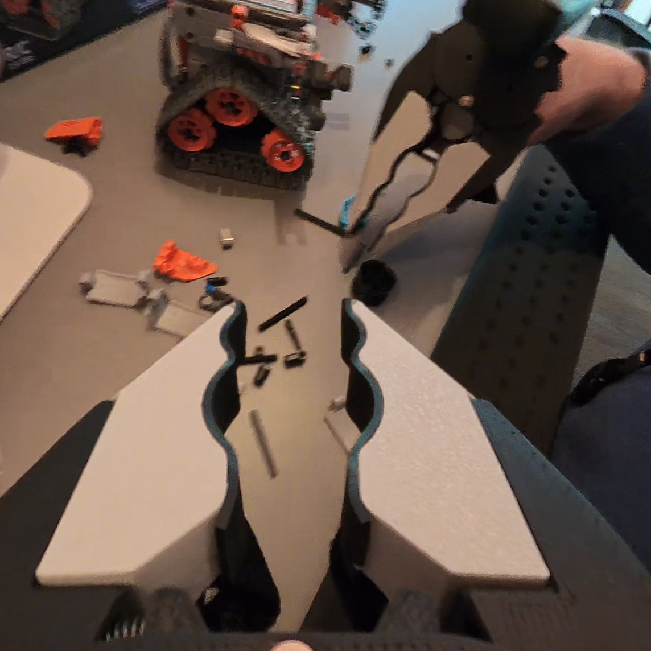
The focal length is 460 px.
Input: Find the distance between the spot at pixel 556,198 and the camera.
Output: ~451 mm.
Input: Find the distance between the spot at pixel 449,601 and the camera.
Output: ~62 mm.
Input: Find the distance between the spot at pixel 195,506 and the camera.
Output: ~68 mm.
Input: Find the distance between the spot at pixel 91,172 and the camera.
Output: ~363 mm.
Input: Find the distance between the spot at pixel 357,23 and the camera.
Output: ~411 mm.
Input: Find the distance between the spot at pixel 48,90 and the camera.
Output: ~397 mm.
